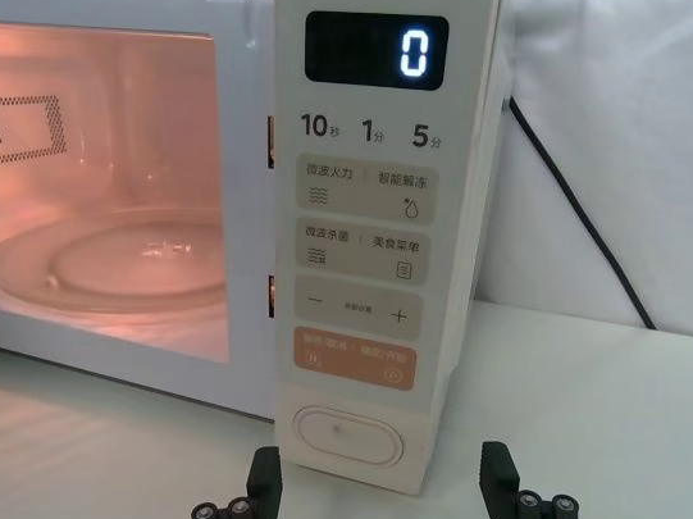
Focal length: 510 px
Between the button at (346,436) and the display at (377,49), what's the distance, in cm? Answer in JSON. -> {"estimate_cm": 17.5}
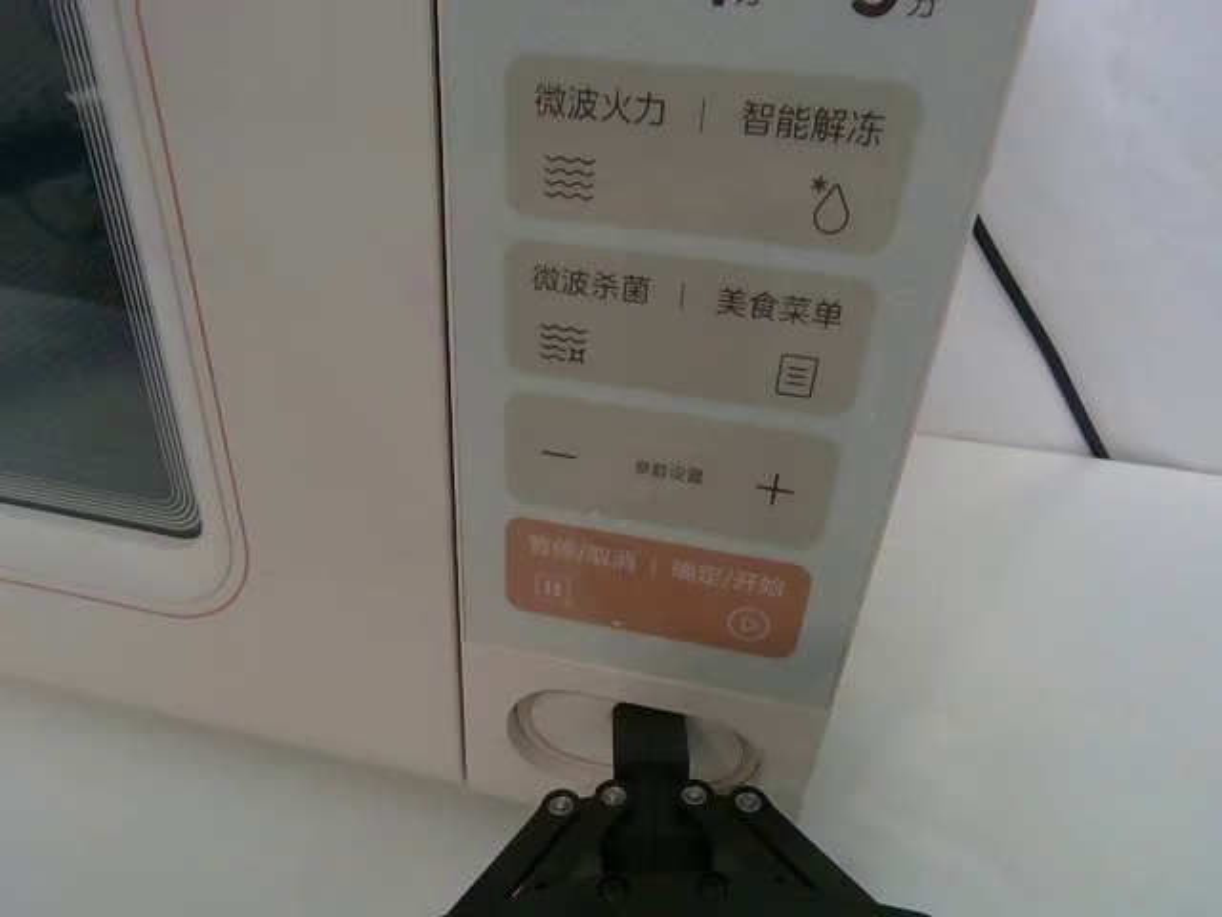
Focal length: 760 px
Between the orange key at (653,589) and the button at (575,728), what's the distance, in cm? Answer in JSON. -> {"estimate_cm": 4.7}
